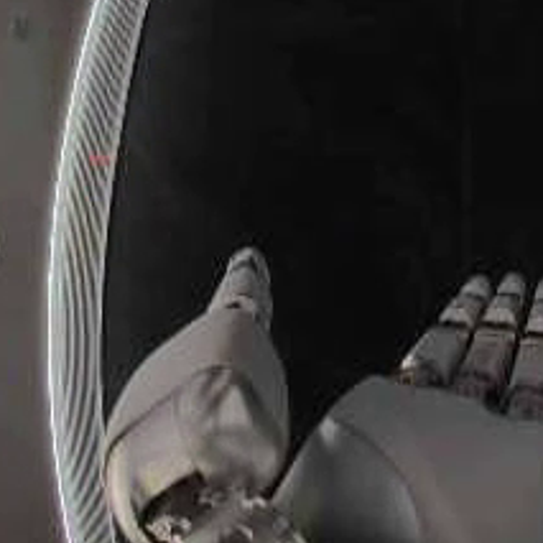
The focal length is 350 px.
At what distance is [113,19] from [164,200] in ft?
2.409

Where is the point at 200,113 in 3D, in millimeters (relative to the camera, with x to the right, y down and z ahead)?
(-246, -395, 1087)

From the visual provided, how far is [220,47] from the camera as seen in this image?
40.39 inches

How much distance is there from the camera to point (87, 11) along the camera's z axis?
122.9 cm

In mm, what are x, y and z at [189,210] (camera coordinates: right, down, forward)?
(-261, -146, 1101)

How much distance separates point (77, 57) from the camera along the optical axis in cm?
126.9

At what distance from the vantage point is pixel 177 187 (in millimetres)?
1167

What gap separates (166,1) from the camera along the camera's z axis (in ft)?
4.190

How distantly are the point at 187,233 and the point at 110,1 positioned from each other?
0.951 metres

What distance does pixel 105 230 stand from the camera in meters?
1.543

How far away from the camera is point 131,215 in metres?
1.389

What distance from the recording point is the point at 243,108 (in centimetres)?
94.0

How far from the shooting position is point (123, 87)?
4.735 ft

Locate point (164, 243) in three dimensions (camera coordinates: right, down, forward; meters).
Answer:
(-0.368, -0.066, 1.194)
